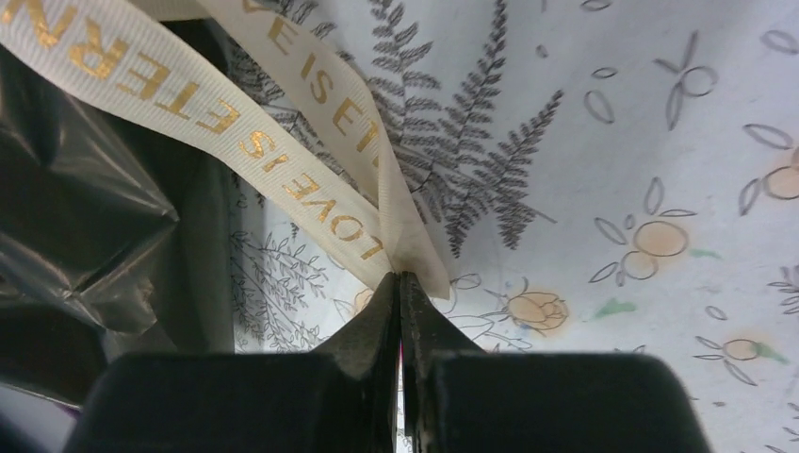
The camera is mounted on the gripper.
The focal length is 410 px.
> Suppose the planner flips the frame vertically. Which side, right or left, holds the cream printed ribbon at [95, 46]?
left
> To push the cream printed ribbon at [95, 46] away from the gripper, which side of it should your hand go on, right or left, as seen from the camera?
right
